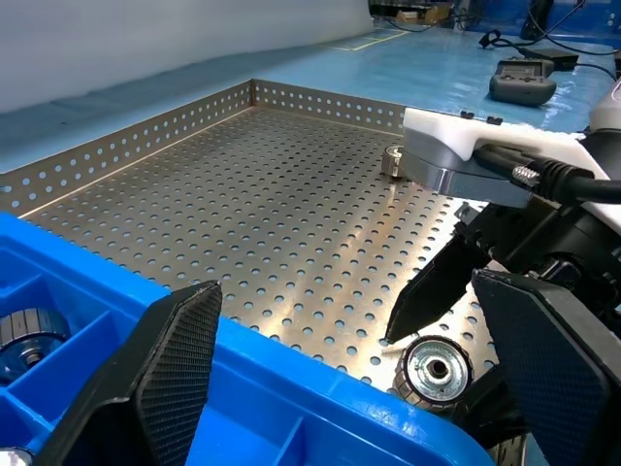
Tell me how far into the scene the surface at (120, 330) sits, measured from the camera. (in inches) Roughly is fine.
It's about 7 in away.

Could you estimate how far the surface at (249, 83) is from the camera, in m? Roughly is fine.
0.55 m, roughly.

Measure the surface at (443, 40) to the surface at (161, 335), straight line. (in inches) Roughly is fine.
They're about 46 in apart.

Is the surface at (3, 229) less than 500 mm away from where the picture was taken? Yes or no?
yes

